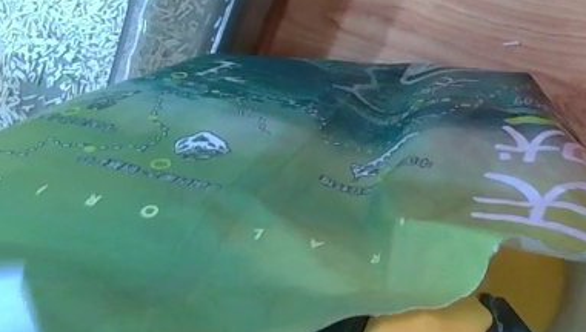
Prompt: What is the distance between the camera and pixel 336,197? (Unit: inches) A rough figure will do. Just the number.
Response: 7

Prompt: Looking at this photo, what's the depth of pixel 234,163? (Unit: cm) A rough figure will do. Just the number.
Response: 18

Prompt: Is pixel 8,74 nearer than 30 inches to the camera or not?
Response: yes

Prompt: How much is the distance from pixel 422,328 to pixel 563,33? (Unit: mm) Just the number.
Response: 239

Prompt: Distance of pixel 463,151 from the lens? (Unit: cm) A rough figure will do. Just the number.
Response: 17

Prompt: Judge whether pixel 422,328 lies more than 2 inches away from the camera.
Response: yes

